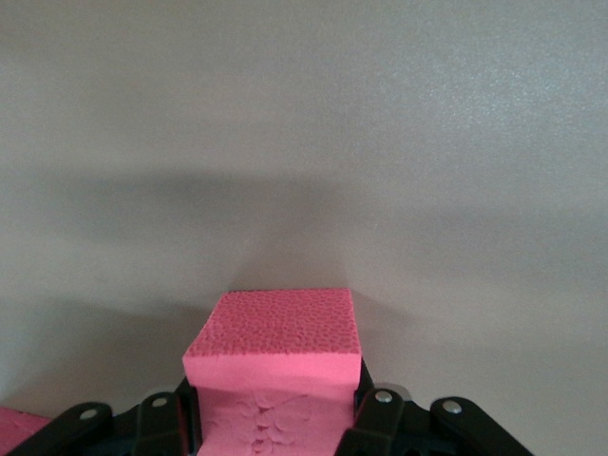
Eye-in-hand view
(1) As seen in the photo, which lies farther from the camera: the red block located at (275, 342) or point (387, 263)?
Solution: point (387, 263)
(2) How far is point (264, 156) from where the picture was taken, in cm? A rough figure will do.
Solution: 16 cm
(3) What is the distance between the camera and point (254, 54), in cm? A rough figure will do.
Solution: 15 cm
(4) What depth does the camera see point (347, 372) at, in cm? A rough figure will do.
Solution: 11 cm
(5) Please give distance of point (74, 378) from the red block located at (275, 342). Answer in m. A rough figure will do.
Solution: 0.15 m
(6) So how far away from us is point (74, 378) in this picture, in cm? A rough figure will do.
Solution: 20 cm
